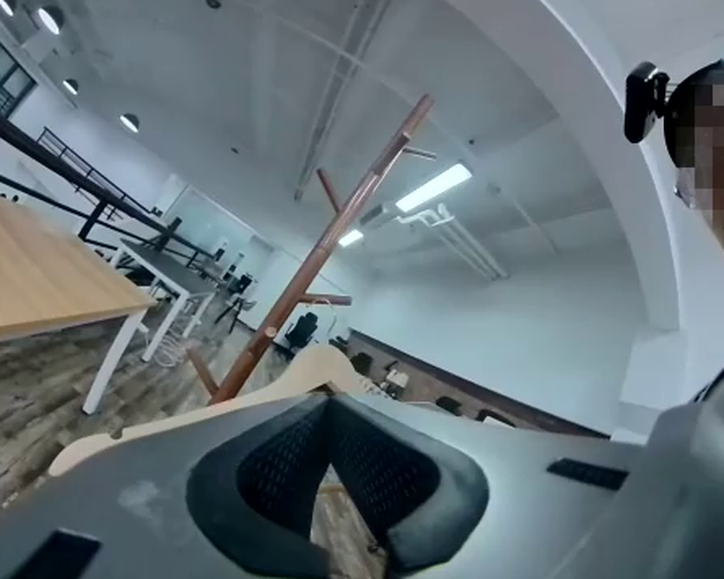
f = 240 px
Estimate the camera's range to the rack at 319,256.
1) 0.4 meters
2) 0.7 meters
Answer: 1) 0.4 meters
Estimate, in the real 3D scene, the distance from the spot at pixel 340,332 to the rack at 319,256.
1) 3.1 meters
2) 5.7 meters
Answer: 2) 5.7 meters
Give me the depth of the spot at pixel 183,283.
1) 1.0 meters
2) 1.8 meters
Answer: 2) 1.8 meters
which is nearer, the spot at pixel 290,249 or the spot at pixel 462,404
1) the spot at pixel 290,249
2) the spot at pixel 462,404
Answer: 2) the spot at pixel 462,404
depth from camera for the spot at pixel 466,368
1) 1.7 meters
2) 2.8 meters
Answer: 2) 2.8 meters
